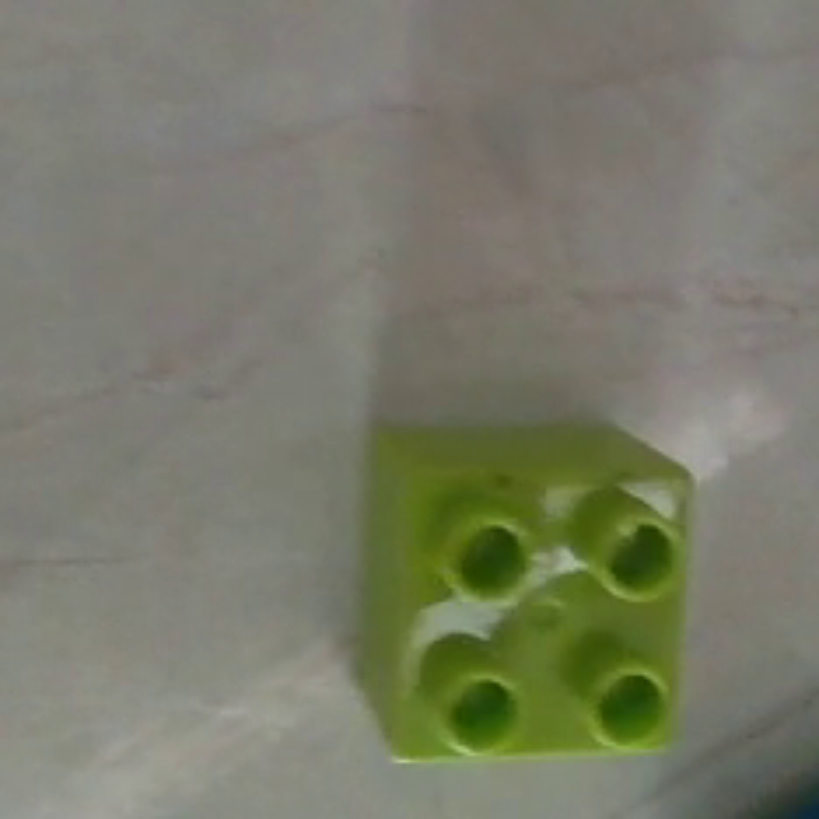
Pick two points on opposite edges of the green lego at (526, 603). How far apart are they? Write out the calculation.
Real size ≈ 3.5 cm
Opposite edges: (526, 428), (526, 754)
Apparent size = 754 - 428 = 326 px
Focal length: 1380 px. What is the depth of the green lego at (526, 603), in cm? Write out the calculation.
Distance = focal length × real size / apparent size = 1380 × 3.5 / 326 = 14.8 cm
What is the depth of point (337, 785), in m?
0.16
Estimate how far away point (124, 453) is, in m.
0.15
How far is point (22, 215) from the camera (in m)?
0.15
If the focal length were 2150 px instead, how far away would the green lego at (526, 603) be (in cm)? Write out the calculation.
Distance = focal length × real size / apparent size = 2150 × 3.5 / 326 = 23.1 cm
